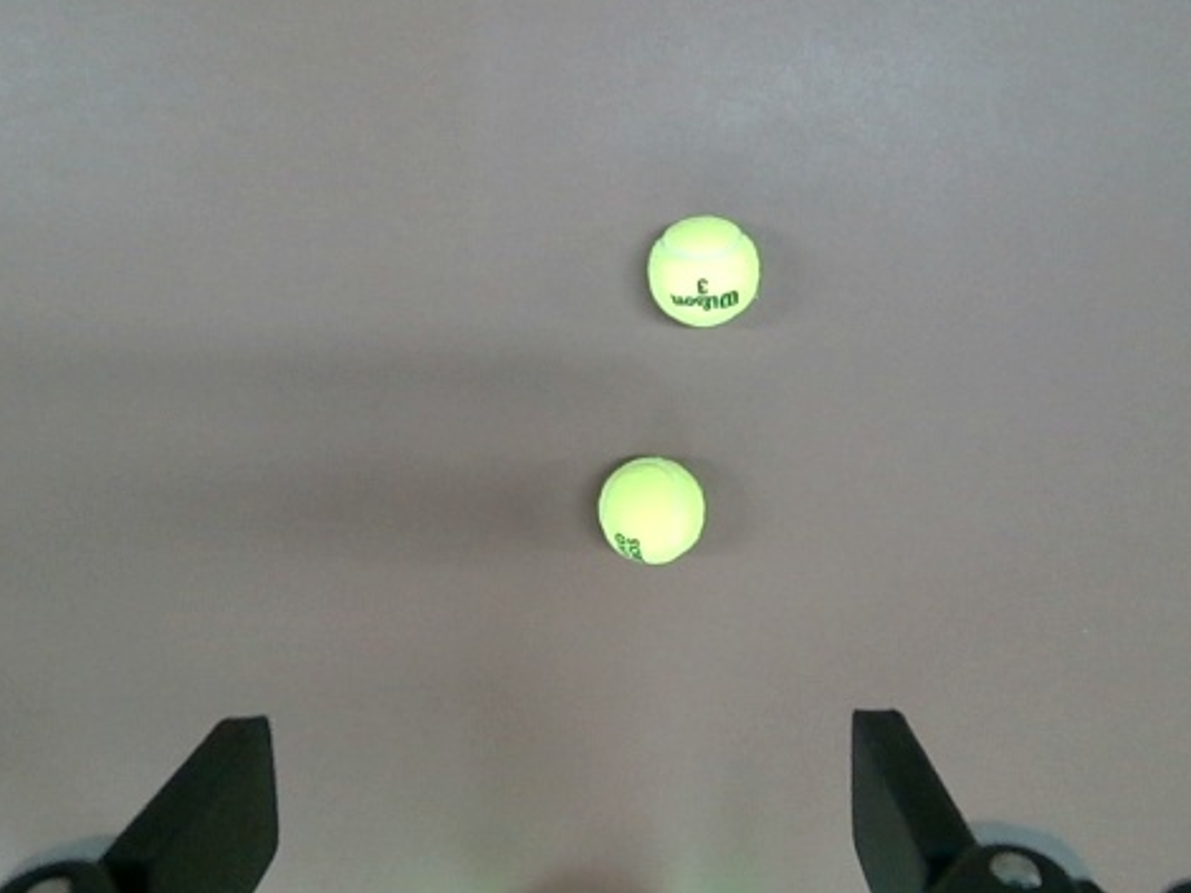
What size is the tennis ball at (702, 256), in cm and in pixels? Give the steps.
Real size ≈ 6.5 cm
Endpoints: (702, 216), (702, 325)
Apparent size = 325 - 216 = 109 px
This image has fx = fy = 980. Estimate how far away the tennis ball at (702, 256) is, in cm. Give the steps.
Distance = focal length · real size / apparent size = 980 · 6.5 / 109 = 58.4 cm
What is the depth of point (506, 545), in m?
0.68
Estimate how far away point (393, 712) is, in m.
0.70
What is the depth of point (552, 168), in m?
0.63
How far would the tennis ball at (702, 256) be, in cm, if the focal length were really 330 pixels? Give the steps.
Distance = focal length · real size / apparent size = 330 · 6.5 / 109 = 19.7 cm
